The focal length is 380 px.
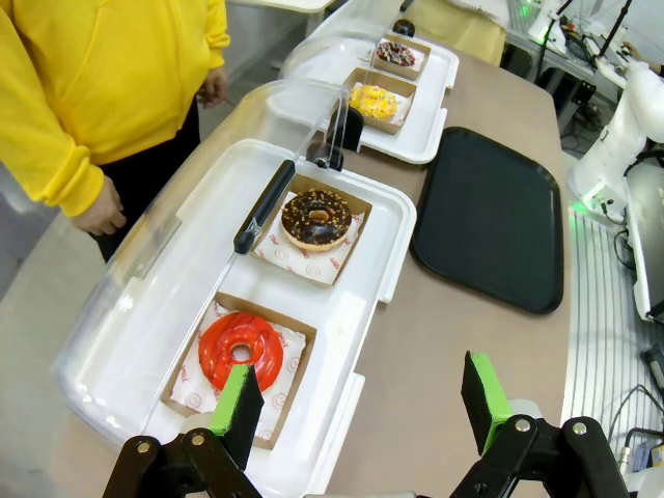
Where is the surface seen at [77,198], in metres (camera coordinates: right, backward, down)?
(-0.358, -0.441, -0.079)

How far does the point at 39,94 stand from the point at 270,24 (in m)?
1.95

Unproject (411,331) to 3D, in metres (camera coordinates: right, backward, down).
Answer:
(0.101, -0.464, 0.098)

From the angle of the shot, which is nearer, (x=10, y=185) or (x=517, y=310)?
(x=517, y=310)

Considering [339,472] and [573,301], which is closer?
[339,472]

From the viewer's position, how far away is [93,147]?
49.1cm

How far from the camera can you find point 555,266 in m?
0.55

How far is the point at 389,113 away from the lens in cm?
64.2

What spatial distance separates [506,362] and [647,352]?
496 mm

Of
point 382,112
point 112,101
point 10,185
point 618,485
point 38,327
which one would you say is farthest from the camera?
point 10,185

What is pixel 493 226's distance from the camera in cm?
57.4

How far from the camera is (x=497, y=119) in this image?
0.74 metres

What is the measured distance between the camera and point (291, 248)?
47.9 cm

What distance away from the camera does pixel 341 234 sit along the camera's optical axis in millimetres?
487

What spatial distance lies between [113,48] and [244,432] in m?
0.52

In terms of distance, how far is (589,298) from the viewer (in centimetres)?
68.1

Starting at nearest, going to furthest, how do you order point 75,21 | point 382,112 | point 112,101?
1. point 75,21
2. point 112,101
3. point 382,112

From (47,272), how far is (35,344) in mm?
316

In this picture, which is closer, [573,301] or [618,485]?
[618,485]

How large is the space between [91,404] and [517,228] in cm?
66.6

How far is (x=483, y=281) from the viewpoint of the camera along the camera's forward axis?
51.8 centimetres

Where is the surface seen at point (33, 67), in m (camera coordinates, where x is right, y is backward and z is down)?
(-0.383, -0.327, -0.240)

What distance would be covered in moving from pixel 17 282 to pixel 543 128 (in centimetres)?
193.6
